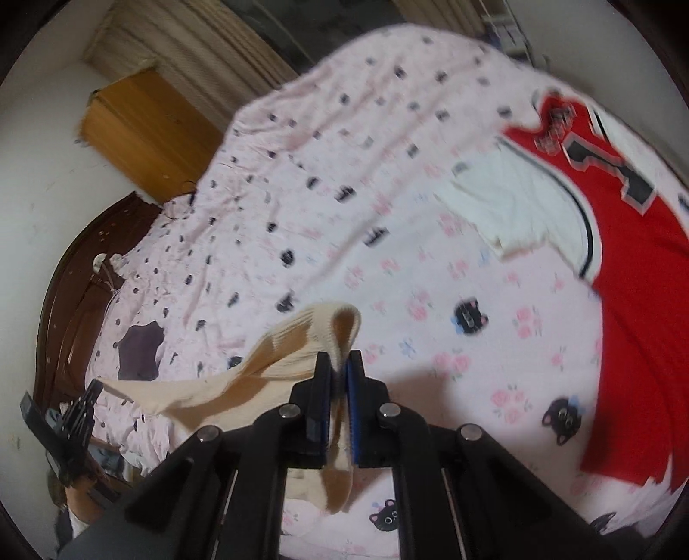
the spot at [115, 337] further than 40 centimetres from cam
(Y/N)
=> Y
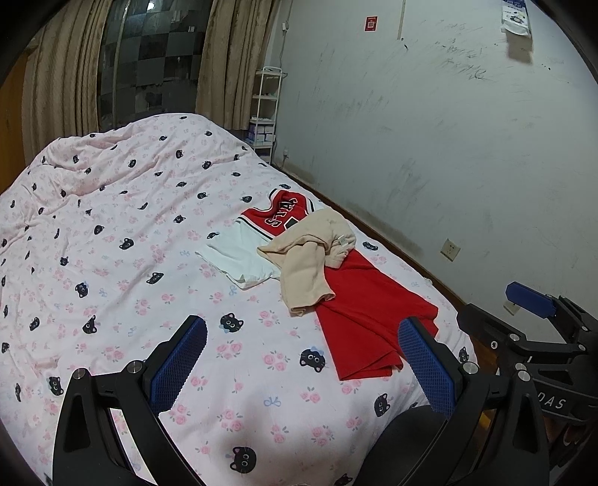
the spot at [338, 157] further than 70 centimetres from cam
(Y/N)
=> Y
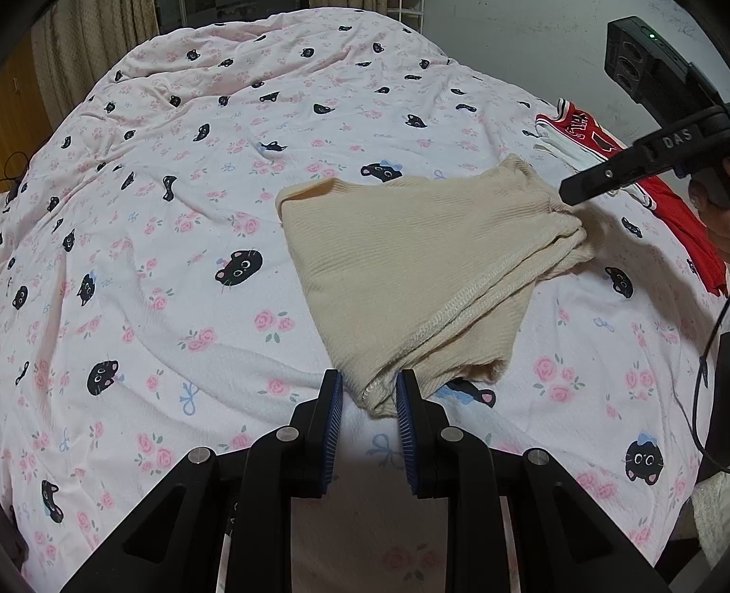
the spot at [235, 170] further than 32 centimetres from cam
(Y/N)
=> N
